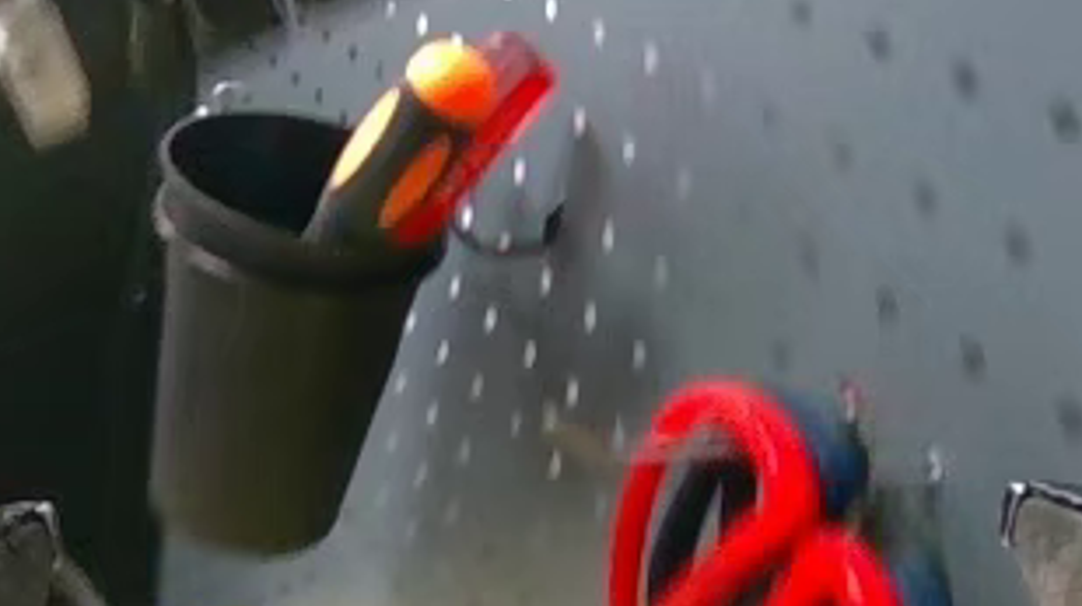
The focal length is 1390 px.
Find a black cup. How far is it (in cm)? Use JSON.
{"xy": [281, 327], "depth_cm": 37.1}
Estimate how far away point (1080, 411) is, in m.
0.249
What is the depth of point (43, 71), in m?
0.215
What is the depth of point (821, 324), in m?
0.304
